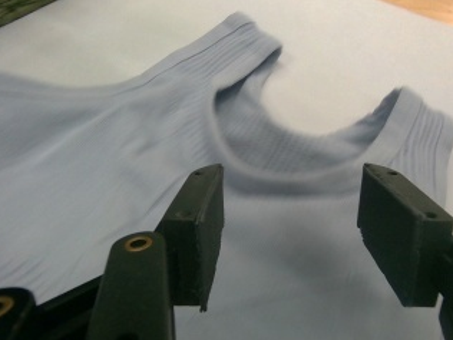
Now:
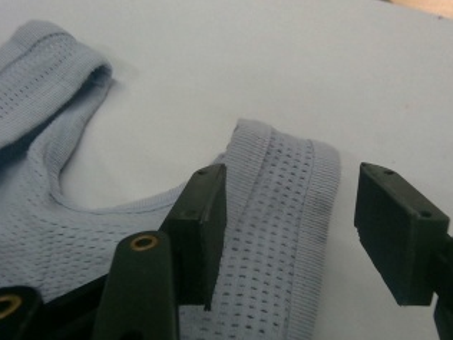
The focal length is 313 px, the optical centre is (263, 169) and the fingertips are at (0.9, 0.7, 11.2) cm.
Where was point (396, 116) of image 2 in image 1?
out of view
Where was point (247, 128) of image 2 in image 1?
[405, 96]
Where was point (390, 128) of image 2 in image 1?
out of view
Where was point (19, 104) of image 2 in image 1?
[230, 63]
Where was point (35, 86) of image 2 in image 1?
[240, 53]
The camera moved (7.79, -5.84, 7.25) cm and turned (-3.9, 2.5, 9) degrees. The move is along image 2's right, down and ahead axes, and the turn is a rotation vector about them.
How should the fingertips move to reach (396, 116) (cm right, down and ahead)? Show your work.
Same point in image 1: out of view, so can't triangulate
Estimated depth ≈ 17.3 cm
Right of the camera = (x − centre x) × depth / focal length = (396 − 263) × 17.3 / 313 = 7.4 cm
Down from the camera = (y − centre y) × depth / focal length = (116 − 169) × 17.3 / 313 = -2.9 cm
From the fingertips = (right, down, depth) − fingertips = (7.4, -2.9, 17.3) − (0.9, 0.7, 11.2) = (6.5, -3.6, 6.1) cm
Between the fingers? no
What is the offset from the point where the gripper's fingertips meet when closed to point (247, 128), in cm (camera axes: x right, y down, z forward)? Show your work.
Same point in image 1: (405, 96)
Lens distortion: small
Corrected for the turn = (405, 96) rotated by (3.9, -2.5, -9) degrees = (377, 54)
Parallax in x = 377 − 247 = 130 px
Pixels from centre = 377 − 263 = 114 px
Depth = (focal length × move right − pixels from centre × move ahead) / parallax = (313 × 7.79 − 114 × 7.25) / 130 = (2438.27 − 826.5) / 130 = 1611.77 / 130 = 12.4 cm
Right of the camera = (x − centre x) × depth / focal length = (247 − 263) × 12.4 / 313 = -0.6 cm
Down from the camera = (y − centre y) × depth / focal length = (128 − 169) × 12.4 / 313 = -1.6 cm
From the fingertips = (right, down, depth) − fingertips = (-0.6, -1.6, 12.4) − (0.9, 0.7, 11.2) = (-1.5, -2.3, 1.2) cm
Between the fingers? no
